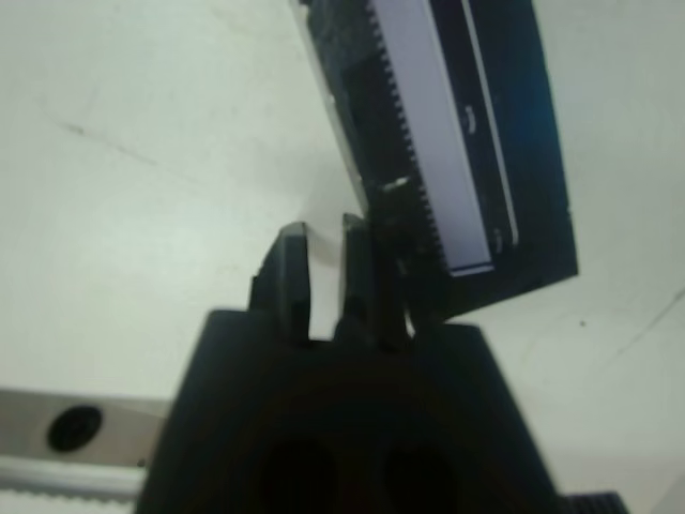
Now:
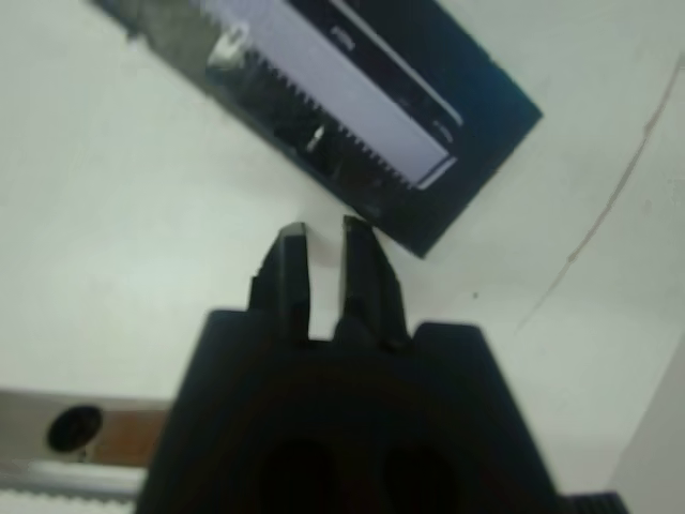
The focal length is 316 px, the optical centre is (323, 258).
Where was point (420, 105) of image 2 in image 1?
moved
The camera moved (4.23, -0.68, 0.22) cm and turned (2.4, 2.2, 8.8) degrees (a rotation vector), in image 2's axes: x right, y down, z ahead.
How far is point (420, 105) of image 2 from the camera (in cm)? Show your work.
Same point in image 1: it moved, so can't triangulate
Depth: about 8.7 cm
